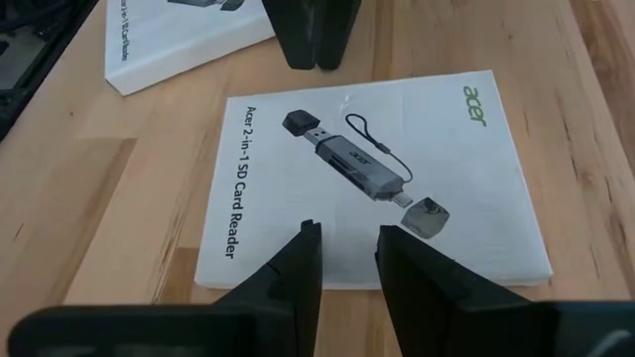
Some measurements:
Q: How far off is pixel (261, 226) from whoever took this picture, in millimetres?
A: 126 millimetres.
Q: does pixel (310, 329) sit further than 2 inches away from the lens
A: Yes.
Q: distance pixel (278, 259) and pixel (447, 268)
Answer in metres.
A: 0.039 metres.
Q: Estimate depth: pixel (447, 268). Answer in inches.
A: 2.8 inches.
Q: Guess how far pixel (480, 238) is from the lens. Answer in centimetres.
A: 10.9 centimetres.
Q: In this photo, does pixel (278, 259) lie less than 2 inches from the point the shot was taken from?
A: No.
